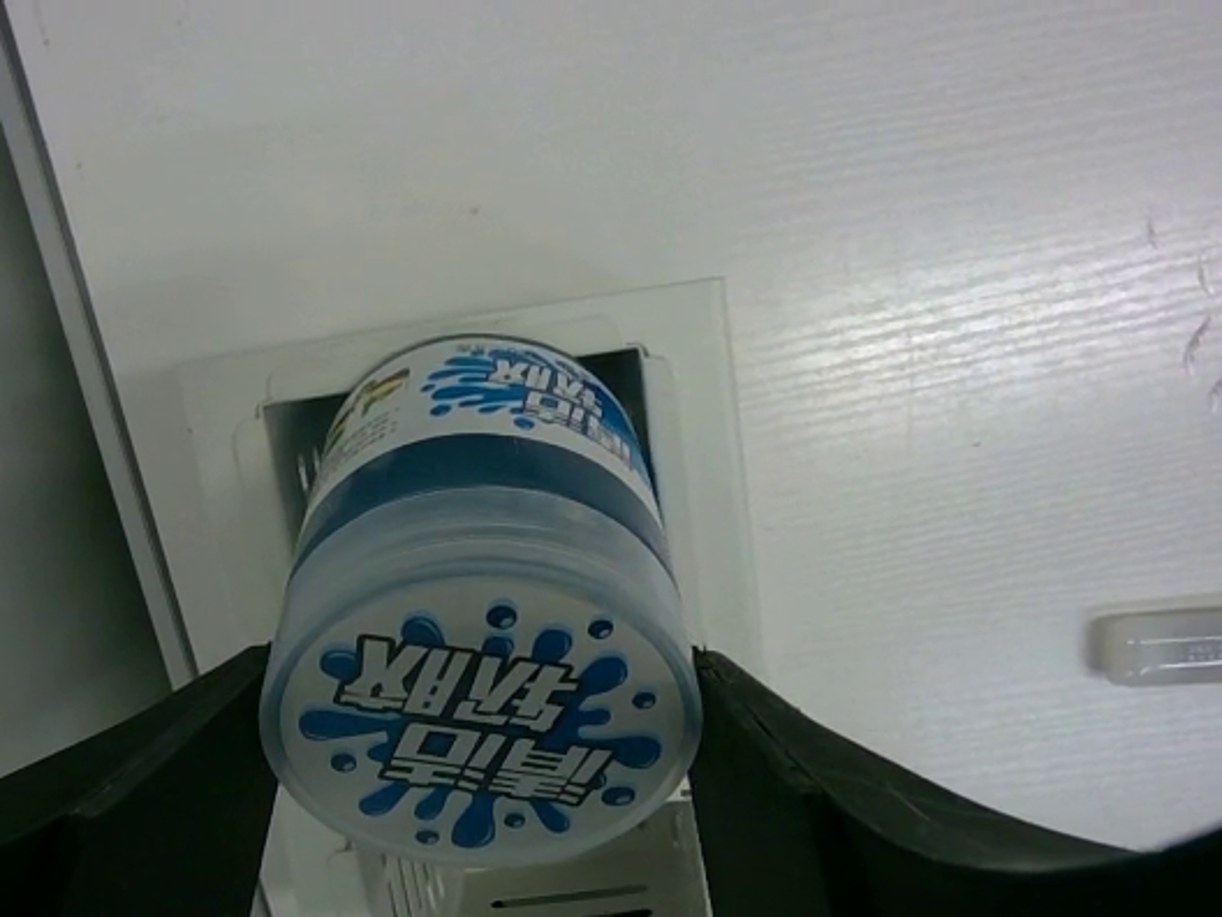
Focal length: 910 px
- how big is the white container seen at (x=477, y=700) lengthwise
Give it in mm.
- ~88 millimetres
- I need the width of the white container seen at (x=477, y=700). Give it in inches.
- ~2.3 inches
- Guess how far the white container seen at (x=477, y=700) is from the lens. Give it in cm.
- ~12.4 centimetres
